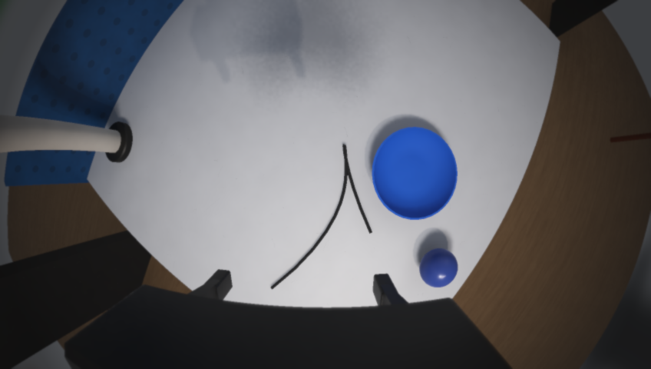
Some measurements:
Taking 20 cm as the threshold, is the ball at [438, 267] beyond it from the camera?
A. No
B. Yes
B

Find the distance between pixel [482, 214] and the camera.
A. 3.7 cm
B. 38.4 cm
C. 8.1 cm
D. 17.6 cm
B

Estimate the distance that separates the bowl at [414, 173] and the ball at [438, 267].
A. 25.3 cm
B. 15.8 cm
B

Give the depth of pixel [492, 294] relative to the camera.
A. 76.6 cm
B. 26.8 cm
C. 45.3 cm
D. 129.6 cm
D

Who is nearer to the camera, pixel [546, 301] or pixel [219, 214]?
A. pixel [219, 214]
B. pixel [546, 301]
A

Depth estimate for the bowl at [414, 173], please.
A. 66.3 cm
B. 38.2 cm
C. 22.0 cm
B

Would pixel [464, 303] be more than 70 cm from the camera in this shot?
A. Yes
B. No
A

